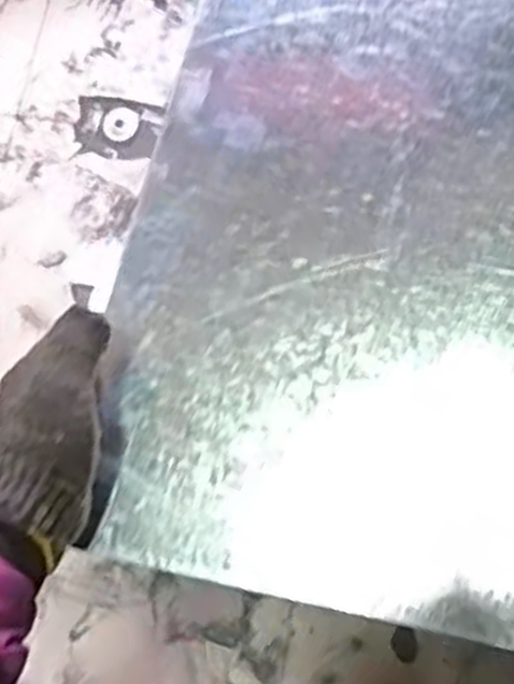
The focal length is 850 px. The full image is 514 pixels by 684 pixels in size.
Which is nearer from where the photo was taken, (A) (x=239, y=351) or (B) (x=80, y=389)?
(B) (x=80, y=389)

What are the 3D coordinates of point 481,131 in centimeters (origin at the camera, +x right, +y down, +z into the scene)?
(15.2, -14.2, 55.8)

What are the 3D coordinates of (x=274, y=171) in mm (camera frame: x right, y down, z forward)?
(14, -115, 576)

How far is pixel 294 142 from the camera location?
578 millimetres

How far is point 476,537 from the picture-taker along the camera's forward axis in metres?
0.50

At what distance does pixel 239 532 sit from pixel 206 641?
0.81m

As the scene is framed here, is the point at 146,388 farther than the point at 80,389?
Yes

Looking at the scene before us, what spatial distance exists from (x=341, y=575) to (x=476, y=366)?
0.501ft

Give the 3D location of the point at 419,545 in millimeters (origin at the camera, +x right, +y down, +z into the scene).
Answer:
(99, 122, 507)

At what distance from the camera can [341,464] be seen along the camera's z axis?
1.748ft

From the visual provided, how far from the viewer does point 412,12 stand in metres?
0.58

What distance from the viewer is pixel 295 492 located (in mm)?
534

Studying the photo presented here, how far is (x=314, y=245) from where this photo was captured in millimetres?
562

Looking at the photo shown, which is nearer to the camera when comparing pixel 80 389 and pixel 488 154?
pixel 80 389

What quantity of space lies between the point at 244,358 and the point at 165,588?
84.2 cm

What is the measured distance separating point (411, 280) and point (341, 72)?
0.16 metres

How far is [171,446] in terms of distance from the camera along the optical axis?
550 millimetres

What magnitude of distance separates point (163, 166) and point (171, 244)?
2.25 inches

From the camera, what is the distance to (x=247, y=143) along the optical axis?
0.58m

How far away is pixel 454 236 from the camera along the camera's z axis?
1.788 feet
